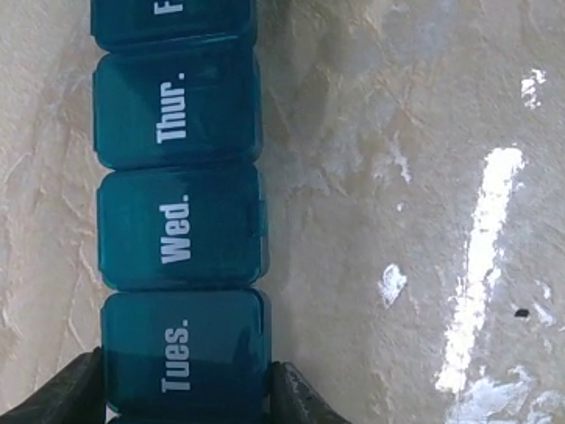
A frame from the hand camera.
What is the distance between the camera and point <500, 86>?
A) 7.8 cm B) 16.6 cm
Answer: B) 16.6 cm
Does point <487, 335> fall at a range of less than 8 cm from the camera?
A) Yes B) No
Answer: B) No
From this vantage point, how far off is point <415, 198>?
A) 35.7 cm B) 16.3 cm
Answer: B) 16.3 cm
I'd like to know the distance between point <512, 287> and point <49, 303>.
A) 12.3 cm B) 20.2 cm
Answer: A) 12.3 cm
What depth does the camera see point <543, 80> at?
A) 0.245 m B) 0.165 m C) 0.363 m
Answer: B) 0.165 m
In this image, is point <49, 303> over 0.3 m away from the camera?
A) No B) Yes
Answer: A) No
